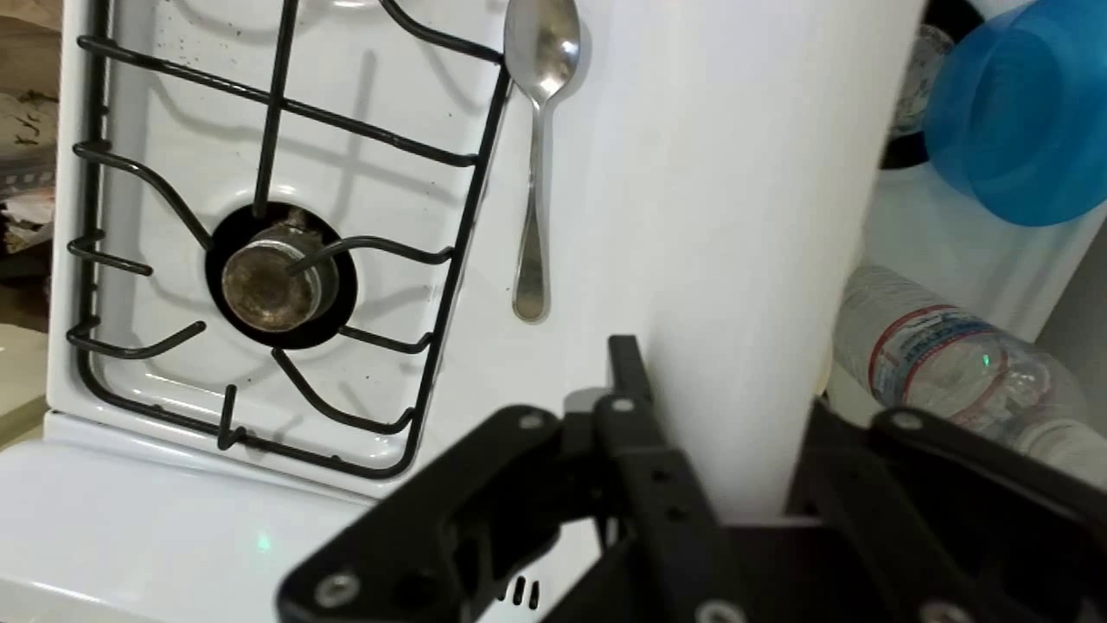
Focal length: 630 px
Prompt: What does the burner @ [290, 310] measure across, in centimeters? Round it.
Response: approx. 10 centimeters

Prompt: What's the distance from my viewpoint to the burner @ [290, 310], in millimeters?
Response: approx. 414 millimeters

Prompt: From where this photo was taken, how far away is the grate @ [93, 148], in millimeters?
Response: approx. 373 millimeters

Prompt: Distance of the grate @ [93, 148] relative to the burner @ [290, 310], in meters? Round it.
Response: approx. 0.14 meters

